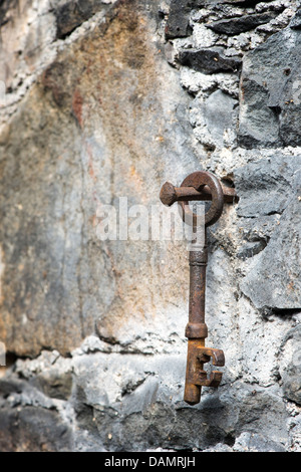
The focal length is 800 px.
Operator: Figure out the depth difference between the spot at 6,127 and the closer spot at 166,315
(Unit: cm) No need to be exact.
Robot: Just about 13 centimetres.
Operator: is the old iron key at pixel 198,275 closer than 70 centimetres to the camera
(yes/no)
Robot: yes
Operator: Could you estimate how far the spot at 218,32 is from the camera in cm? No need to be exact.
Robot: 53 centimetres from the camera.
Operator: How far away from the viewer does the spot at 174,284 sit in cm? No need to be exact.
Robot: I'd estimate 56 centimetres.
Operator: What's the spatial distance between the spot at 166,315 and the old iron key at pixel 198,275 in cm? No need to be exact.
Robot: 6 centimetres
